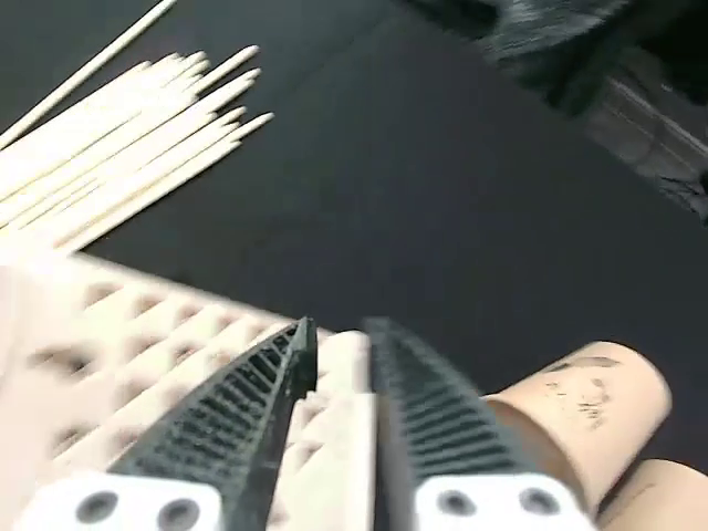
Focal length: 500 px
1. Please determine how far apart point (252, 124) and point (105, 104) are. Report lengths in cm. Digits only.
9.8
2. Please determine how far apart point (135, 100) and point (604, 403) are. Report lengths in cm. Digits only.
33.8
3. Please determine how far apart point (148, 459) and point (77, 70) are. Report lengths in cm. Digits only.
34.5
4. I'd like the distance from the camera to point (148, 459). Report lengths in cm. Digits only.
8.4
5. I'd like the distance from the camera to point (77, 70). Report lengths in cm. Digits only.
34.7
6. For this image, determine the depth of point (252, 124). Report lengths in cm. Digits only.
35.0
